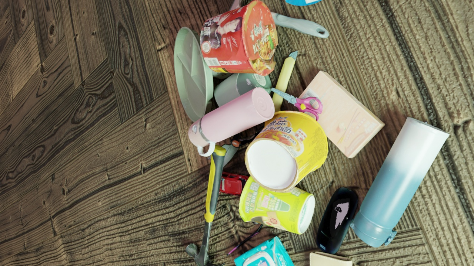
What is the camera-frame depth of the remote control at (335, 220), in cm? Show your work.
Edges: (349, 188), (322, 251)
True size across the line of sight: about 12.9 cm
Size in pixels = sqrt((349 - 322)^2 + (251 - 188)^2) = 69 px
Focal length: about 340 px
Distance = focal length * true size / size in pixels = 340 * 12.9 / 69 = 63.6 cm
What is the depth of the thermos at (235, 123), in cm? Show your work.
Edges: (192, 143), (270, 96)
True size across the line of sight: about 18.6 cm
Size in pixels = sqrt((270 - 192)^2 + (143 - 96)^2) = 91 px
Distance = focal length * true size / size in pixels = 340 * 18.6 / 91 = 69.5 cm
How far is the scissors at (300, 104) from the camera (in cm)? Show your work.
Edges: (272, 87), (320, 113)
True size across the line of sight: about 10.8 cm
Size in pixels = sqrt((320 - 272)^2 + (113 - 87)^2) = 55 px
Distance = focal length * true size / size in pixels = 340 * 10.8 / 55 = 66.8 cm
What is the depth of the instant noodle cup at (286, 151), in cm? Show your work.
Edges: (256, 182), (317, 121)
True size across the line of sight: about 16.2 cm
Size in pixels = sqrt((317 - 256)^2 + (182 - 121)^2) = 86 px
Distance = focal length * true size / size in pixels = 340 * 16.2 / 86 = 64.0 cm
